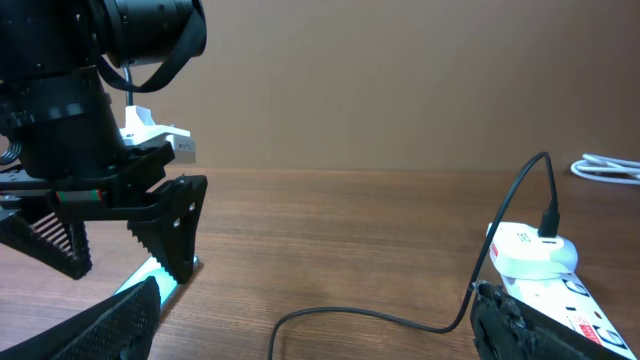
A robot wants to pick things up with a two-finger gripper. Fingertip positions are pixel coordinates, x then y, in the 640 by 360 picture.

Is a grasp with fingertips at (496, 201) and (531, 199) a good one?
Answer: Yes

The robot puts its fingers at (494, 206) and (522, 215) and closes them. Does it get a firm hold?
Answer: Yes

